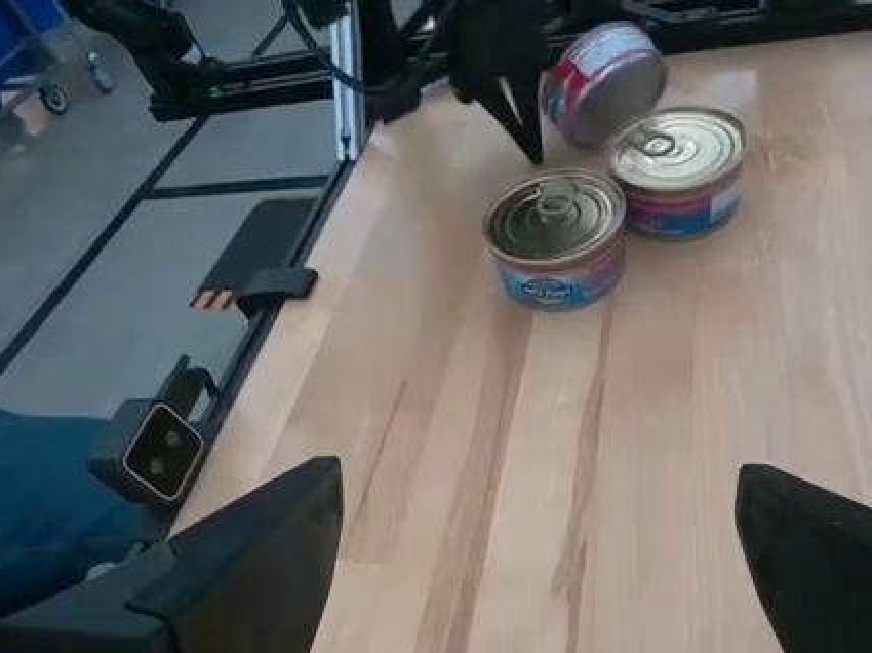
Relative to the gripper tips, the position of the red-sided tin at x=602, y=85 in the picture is higher.
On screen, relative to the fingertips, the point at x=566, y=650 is lower.
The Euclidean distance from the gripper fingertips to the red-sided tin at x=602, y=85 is 14.7 in.
